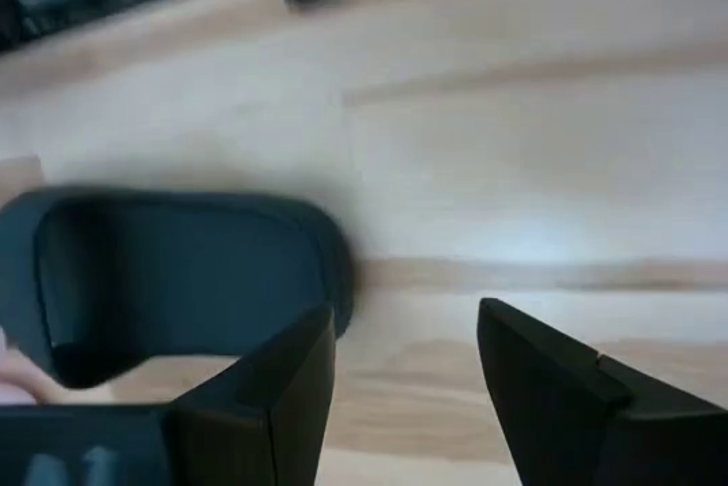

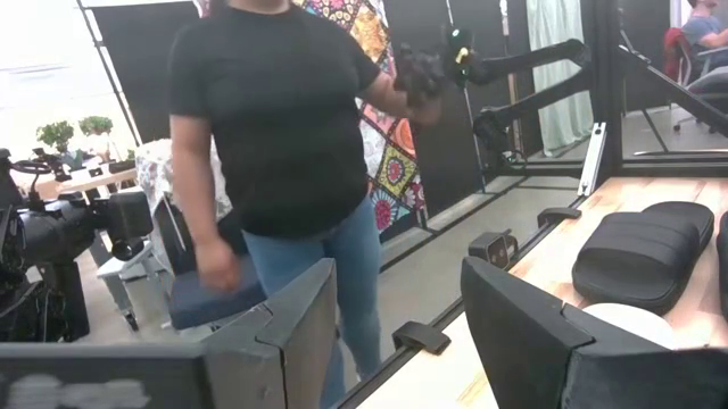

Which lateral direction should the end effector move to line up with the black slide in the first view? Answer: left
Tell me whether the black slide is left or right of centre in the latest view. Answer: right
